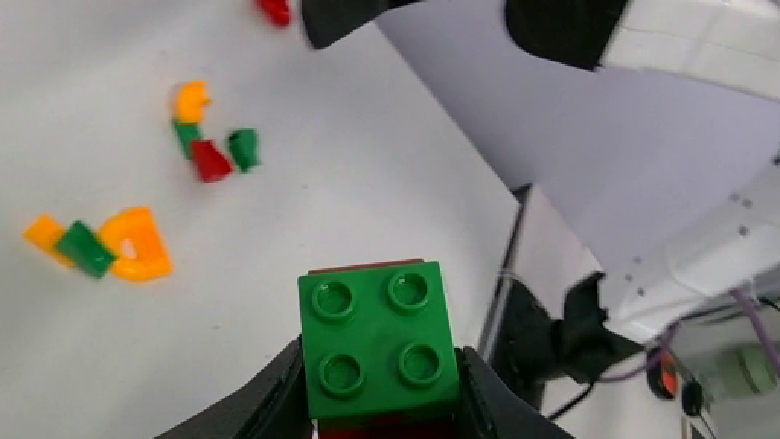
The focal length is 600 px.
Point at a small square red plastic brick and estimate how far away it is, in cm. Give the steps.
Position in the image: (214, 166)
Edge pixels: (195, 141), (220, 179)
Size in pixels = √((220 - 195)² + (179 - 141)²) = 45 px
True size ≈ 3.5 cm
Depth = focal length · true size / size in pixels = 600 · 3.5 / 45 = 46.7 cm
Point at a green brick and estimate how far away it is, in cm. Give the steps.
Position in the image: (378, 352)
Edge pixels: (304, 353), (451, 337)
Size in pixels = √((451 - 304)² + (353 - 337)²) = 148 px
True size ≈ 3.0 cm
Depth = focal length · true size / size in pixels = 600 · 3.0 / 148 = 12.2 cm
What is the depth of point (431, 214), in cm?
65.1
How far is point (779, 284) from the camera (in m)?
0.789
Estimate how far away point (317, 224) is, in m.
0.522
